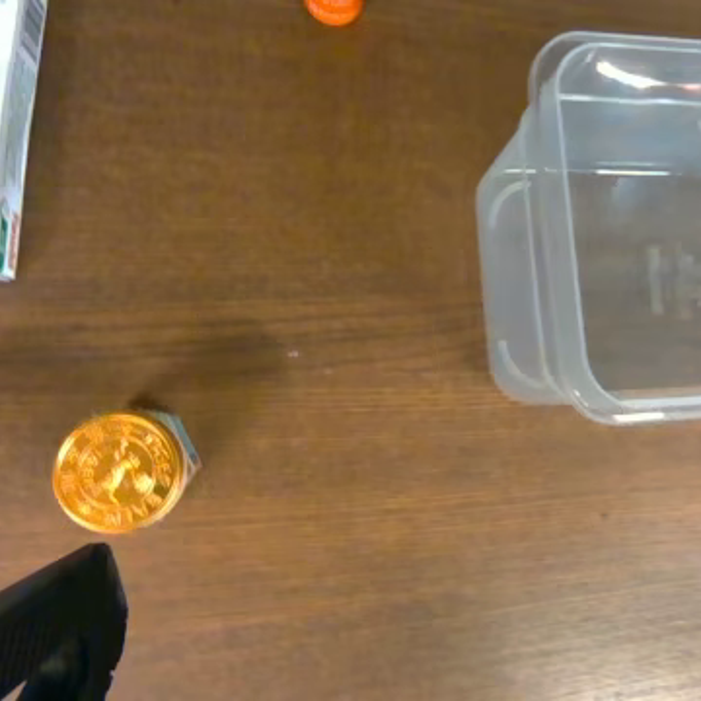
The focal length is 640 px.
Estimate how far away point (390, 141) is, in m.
0.294
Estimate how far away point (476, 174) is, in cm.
30.3
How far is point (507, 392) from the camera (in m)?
0.289
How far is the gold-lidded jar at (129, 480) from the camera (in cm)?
20.8
